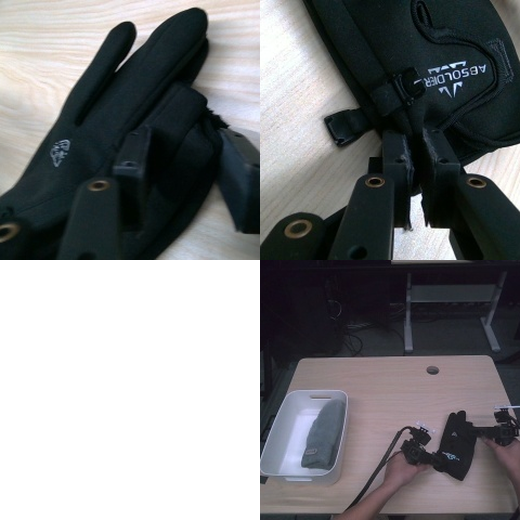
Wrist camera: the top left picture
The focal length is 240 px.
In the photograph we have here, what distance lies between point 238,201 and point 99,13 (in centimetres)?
19.3

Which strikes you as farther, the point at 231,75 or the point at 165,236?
the point at 231,75

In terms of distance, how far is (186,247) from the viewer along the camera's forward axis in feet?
0.33

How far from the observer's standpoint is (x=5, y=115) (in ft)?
0.78

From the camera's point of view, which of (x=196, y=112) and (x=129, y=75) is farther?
(x=129, y=75)

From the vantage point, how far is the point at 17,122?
220 millimetres

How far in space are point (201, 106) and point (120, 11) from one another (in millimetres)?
134

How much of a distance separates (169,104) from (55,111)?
4.78 inches

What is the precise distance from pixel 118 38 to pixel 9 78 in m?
0.18

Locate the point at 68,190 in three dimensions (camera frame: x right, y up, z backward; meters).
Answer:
(-0.028, -0.028, -0.115)

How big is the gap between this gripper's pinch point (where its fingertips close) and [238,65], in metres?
0.05

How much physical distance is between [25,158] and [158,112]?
0.14 metres

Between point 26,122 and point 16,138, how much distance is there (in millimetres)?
15

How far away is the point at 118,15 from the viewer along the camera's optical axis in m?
0.19

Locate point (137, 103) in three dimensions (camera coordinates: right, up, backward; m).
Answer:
(0.004, 0.012, -0.107)

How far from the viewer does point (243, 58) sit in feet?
0.38

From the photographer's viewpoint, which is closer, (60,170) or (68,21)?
(60,170)

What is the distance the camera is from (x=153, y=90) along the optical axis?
0.10 meters

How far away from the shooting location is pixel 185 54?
4.13 inches

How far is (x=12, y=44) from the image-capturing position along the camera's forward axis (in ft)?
0.93

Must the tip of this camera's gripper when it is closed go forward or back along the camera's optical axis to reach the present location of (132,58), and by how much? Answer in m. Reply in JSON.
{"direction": "forward", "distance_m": 0.018}

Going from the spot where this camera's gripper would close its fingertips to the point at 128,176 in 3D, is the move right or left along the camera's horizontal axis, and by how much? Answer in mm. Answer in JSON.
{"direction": "left", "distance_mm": 24}

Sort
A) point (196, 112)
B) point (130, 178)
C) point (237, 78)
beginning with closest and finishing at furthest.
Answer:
1. point (130, 178)
2. point (196, 112)
3. point (237, 78)

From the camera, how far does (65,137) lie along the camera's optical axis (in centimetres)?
13.6

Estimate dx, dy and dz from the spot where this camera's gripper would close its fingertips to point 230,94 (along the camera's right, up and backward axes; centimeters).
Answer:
(2.8, 2.4, -0.4)

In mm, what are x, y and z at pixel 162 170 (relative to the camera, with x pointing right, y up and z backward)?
(13, -16, -92)

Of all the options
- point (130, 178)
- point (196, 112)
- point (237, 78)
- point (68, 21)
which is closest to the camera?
point (130, 178)
